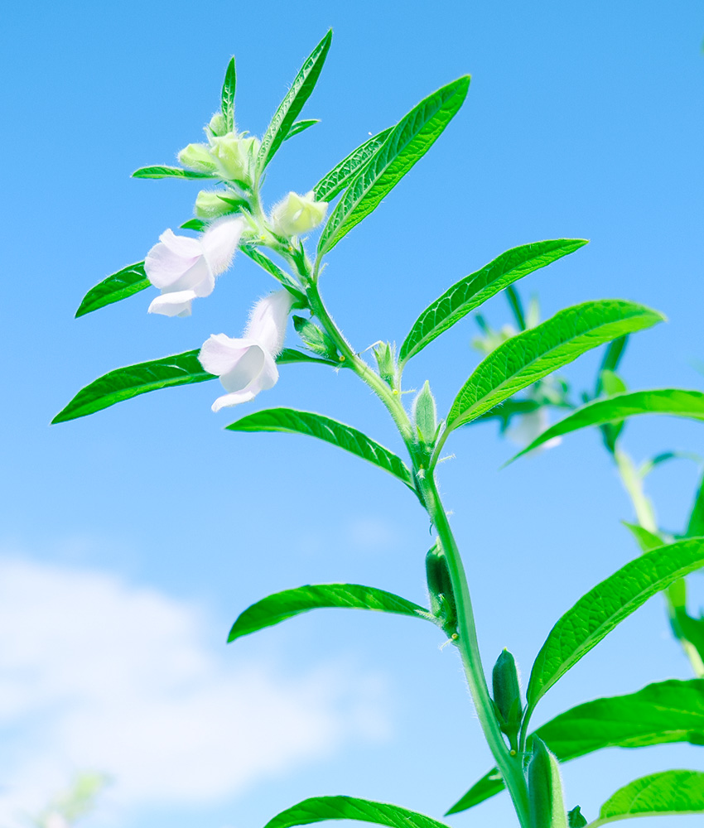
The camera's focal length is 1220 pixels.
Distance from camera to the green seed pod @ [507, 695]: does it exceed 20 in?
no
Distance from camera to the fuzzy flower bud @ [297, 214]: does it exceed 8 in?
yes
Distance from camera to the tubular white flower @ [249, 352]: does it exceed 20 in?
no
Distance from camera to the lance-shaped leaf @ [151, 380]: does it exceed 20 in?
no
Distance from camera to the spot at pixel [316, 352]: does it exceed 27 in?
no
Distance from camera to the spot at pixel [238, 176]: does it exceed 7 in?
yes
